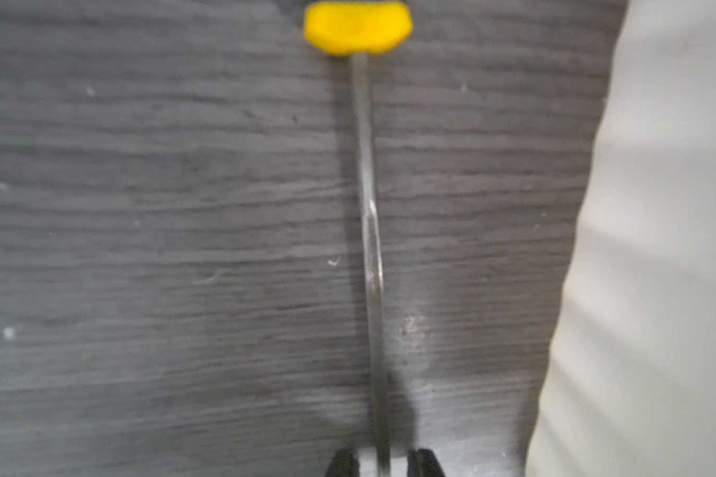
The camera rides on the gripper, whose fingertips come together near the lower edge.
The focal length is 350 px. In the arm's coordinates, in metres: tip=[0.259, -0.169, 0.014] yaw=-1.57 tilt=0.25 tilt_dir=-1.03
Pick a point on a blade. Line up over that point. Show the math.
Blade: at (359, 59)
Spot straight below the gripper: (377, 468)
Error right in the image ≈ -0.003 m
Error up in the image ≈ 0.092 m
Image right, in the arm's axes = (cos(yaw), sin(yaw)) = (cos(-1.57), sin(-1.57)) = (0.001, -1.000)
Image up, in the arm's axes = (-sin(yaw), cos(yaw)) = (1.000, 0.001)
Move = error right · image right + error up · image up = -0.003 · (0.001, -1.000) + 0.092 · (1.000, 0.001) = (0.092, 0.003) m
Target = tip + move = (0.259, -0.169) + (0.092, 0.003) = (0.351, -0.166) m
Length of the move = √(0.092² + 0.003²) = 0.092 m
Lined up before the move (within 0.02 m)? 0.092 ≥ 0.02, so no
